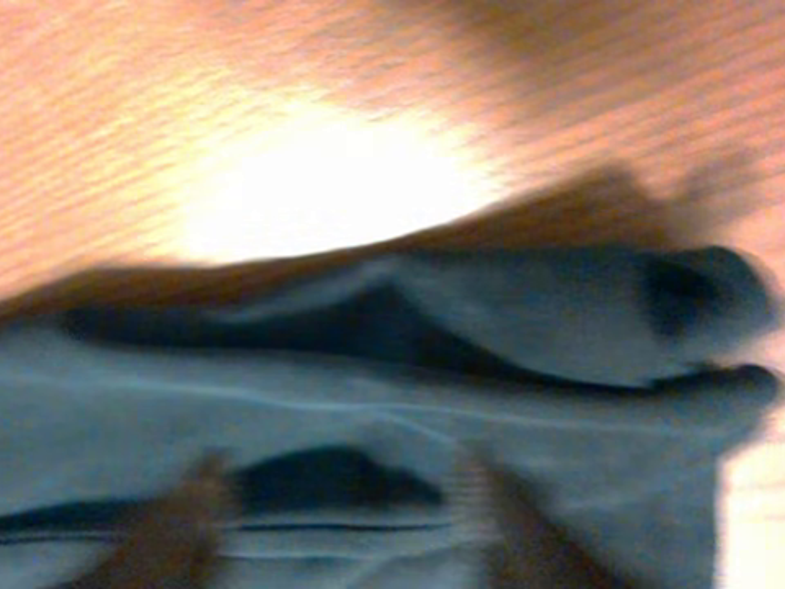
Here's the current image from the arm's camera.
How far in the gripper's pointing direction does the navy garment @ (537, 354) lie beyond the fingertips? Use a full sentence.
The axial distance from the jaws to the navy garment @ (537, 354) is 6.3 centimetres.

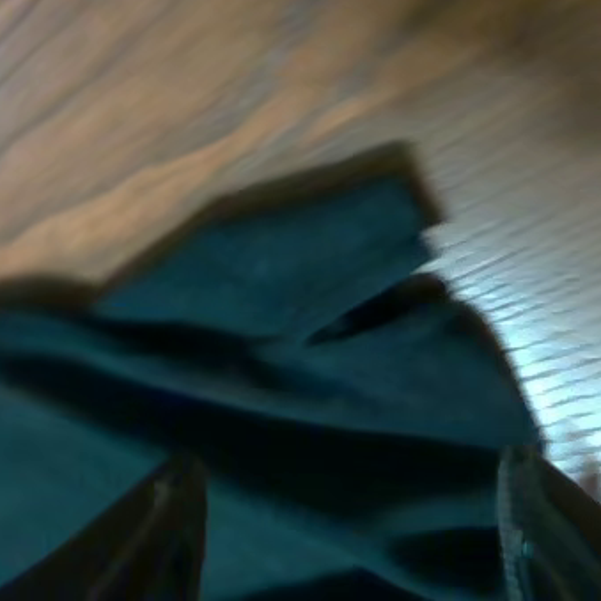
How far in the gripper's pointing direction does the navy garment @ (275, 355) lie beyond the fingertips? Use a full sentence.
The axial distance from the jaws to the navy garment @ (275, 355) is 8.1 centimetres.

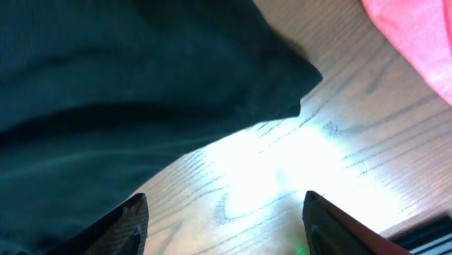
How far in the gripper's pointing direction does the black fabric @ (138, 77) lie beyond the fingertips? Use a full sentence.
The axial distance from the jaws to the black fabric @ (138, 77) is 14.5 centimetres.

